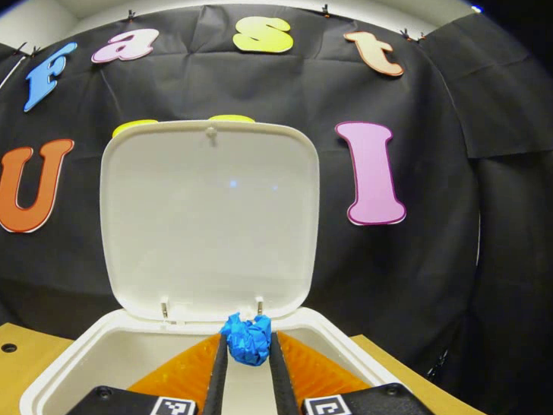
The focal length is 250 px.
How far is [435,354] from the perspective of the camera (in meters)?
0.511

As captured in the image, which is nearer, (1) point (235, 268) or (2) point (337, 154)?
(1) point (235, 268)

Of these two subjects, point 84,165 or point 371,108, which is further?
point 371,108

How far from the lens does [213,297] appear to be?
194mm

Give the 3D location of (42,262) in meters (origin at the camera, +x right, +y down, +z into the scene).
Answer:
(-0.534, 0.124, 0.348)

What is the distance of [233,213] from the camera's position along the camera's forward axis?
0.200m

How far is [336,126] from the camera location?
56.8cm

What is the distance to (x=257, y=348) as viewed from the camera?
0.113m

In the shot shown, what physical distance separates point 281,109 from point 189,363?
587 millimetres

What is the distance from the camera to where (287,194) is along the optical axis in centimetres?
21.2

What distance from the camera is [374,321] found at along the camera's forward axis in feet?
1.759

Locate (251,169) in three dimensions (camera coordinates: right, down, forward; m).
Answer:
(-0.020, -0.036, 0.202)

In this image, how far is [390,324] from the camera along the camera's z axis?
528mm

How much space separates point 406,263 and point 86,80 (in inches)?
41.47

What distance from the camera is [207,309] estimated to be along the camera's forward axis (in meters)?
0.192

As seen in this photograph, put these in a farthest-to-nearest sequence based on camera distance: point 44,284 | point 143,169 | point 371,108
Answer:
point 371,108
point 44,284
point 143,169

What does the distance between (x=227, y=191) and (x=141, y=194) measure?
0.238 ft

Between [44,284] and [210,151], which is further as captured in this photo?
[44,284]

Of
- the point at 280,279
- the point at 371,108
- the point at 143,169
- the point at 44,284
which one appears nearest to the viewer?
the point at 143,169

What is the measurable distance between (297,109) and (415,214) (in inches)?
16.99

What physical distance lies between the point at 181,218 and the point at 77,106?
0.598 metres

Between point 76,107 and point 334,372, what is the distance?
75.5cm

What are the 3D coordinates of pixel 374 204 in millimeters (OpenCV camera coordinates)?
(235, -14, 548)
